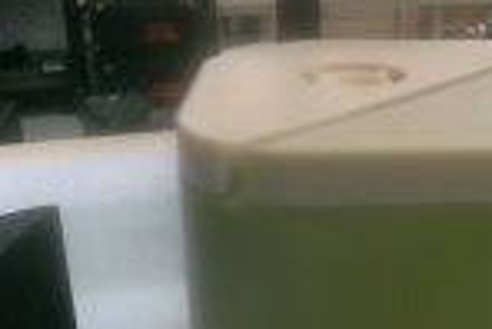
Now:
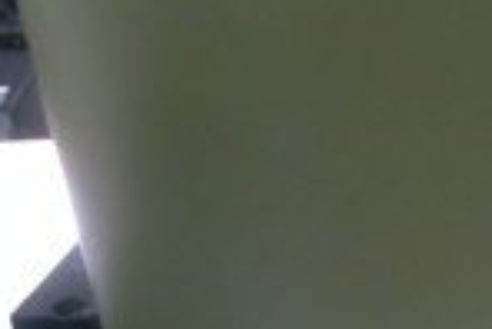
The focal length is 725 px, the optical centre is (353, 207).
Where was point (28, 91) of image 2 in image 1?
out of view
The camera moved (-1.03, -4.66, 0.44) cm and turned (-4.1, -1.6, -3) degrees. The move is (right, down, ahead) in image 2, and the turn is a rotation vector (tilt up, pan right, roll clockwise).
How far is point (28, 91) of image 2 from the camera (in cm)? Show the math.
Match in image 1: out of view, so can't triangulate
Depth by eye ≈ 149.9 cm
